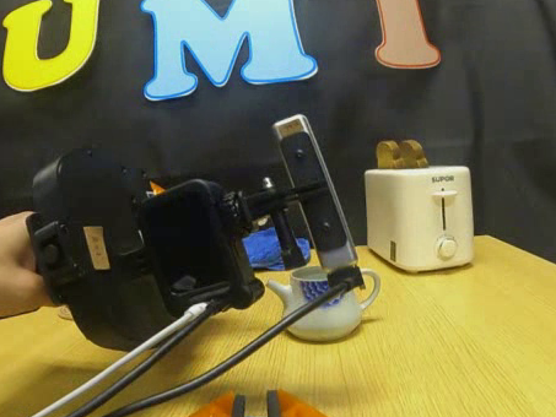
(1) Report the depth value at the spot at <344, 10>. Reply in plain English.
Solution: It's roughly 72.2 centimetres from the lens.
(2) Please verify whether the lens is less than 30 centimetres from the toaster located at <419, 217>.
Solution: no
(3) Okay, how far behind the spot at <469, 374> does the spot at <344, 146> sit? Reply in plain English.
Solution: The gap is 48.7 centimetres.
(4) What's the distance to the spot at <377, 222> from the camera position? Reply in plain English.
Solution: It's about 63.4 centimetres away.
